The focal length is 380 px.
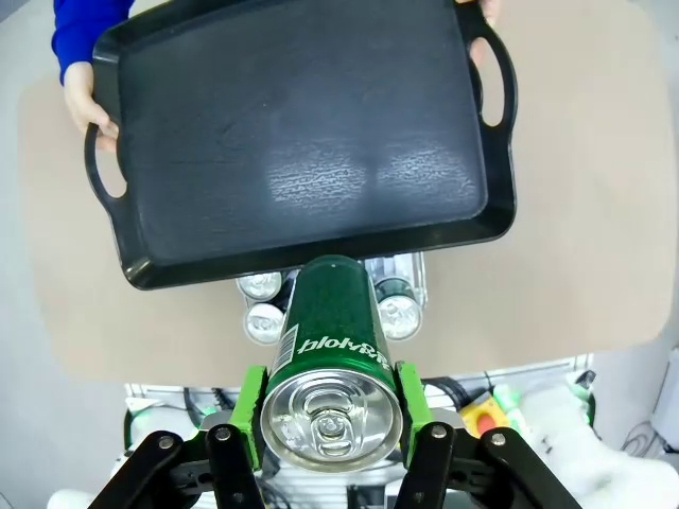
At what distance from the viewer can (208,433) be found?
0.314ft

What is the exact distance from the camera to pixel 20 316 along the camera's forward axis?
5.444 feet

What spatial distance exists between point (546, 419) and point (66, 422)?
2469mm

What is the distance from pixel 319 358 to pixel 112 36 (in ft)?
1.296

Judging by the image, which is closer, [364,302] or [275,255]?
[364,302]

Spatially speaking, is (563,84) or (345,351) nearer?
(345,351)

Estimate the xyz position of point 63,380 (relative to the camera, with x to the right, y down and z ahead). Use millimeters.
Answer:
(-1566, 657, 1713)

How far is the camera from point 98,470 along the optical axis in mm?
1856

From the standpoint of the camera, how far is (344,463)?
12.0cm

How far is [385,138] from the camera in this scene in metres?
0.331

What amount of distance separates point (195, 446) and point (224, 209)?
0.294 metres

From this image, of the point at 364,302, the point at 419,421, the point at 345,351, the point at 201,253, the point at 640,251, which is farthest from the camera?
the point at 640,251

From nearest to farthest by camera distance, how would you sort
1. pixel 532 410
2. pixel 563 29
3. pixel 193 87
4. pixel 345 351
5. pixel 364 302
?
pixel 345 351
pixel 364 302
pixel 193 87
pixel 563 29
pixel 532 410

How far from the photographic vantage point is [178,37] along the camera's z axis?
31.8 centimetres

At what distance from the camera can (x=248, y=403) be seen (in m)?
0.113

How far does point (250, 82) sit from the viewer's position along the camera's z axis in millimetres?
326

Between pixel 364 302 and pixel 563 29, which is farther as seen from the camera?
pixel 563 29

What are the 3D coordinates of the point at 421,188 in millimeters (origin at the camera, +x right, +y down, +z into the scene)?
(74, -68, 340)

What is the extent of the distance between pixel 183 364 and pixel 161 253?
292mm

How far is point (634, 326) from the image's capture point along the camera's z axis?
20.65 inches

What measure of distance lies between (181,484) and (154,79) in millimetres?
377

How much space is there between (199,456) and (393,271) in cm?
42.9

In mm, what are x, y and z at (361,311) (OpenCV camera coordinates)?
(9, 20, 163)
